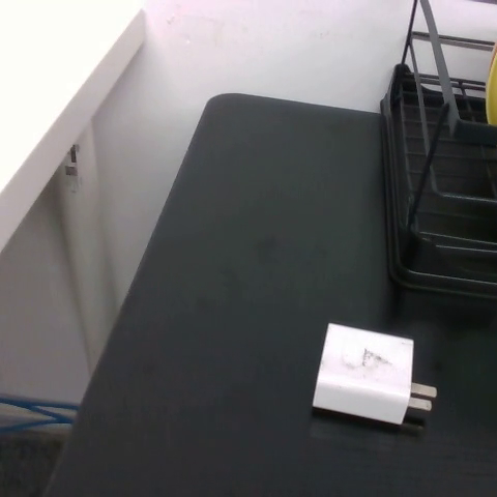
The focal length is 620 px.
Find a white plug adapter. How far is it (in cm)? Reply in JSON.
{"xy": [364, 374], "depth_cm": 35.7}
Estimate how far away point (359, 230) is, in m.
0.513
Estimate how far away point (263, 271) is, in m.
0.456
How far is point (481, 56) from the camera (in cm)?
69.7
